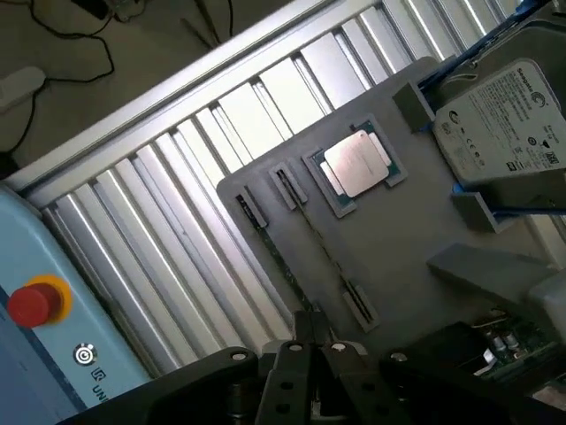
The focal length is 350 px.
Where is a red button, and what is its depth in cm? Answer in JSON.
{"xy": [34, 305], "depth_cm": 23.3}
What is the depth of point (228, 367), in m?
0.095
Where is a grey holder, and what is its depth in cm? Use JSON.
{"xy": [417, 112], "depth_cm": 25.4}
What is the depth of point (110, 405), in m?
0.076
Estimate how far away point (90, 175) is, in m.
0.290
